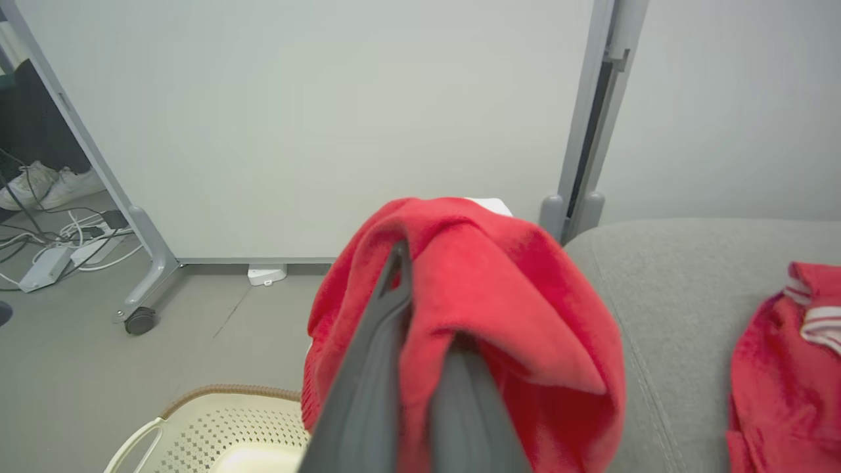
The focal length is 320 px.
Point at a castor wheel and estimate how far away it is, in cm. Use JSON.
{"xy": [138, 322], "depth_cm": 71.3}
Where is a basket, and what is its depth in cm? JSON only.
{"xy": [228, 429], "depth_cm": 48.2}
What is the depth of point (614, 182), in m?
0.62
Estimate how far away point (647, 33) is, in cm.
46.4
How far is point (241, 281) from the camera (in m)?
0.85
